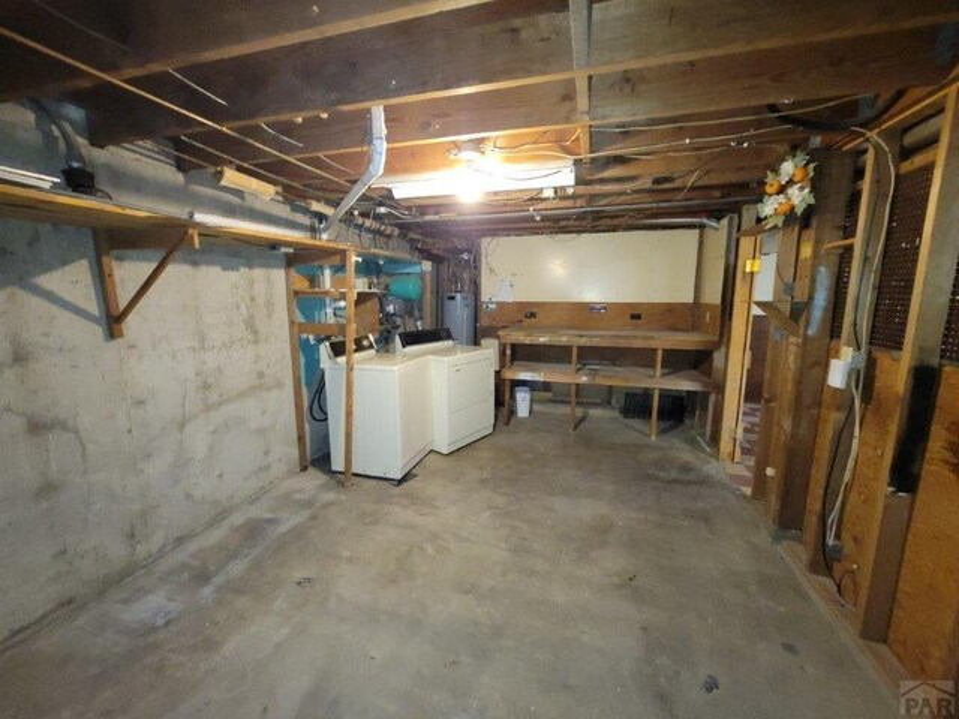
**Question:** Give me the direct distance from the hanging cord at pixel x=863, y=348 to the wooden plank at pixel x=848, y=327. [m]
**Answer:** ~0.14 m

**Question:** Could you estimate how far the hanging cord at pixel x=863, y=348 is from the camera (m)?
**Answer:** ~2.28 m

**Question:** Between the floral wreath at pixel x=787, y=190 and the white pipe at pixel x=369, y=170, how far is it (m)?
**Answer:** ~2.40 m

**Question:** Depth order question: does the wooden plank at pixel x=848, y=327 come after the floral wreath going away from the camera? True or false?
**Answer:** False

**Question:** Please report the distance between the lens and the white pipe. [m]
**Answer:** ~2.49 m

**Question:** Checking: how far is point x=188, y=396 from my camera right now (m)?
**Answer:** ~2.91 m

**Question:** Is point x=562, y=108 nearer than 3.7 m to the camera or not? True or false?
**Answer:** True

